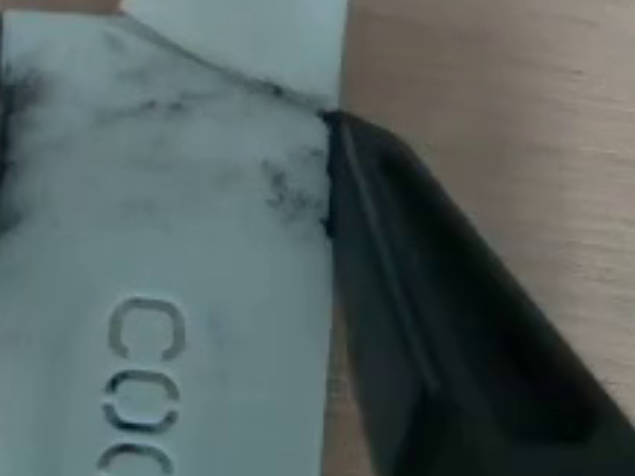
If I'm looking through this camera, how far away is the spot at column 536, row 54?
16.1 cm.
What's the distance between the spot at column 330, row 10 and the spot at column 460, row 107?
3.5 cm.
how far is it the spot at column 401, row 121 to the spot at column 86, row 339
6.3 cm.
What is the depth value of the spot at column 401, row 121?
15.4 cm.
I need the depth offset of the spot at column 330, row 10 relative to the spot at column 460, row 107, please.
-2.7 cm.
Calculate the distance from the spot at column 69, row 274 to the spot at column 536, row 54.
8.4 cm.
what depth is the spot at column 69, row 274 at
11.8 cm.
